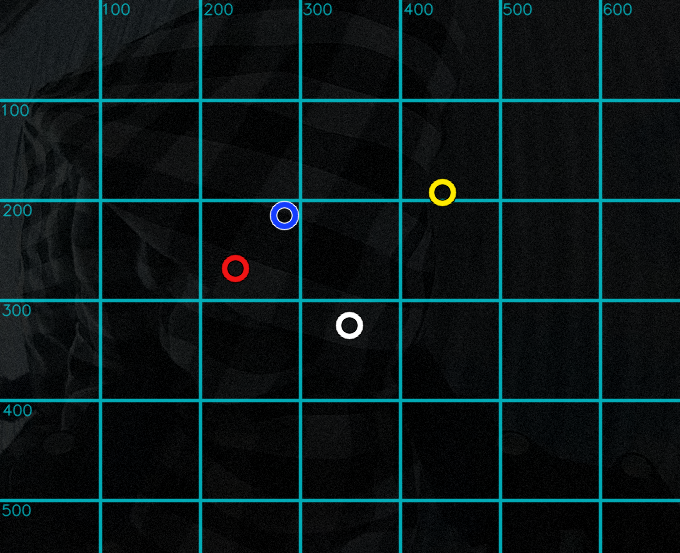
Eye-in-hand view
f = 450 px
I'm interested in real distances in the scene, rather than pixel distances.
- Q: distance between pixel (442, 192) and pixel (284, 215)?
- 6 centimetres.
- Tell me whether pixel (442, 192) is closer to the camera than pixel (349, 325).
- No.
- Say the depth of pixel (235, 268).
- 8 centimetres.
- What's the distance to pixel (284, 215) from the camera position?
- 8 centimetres.
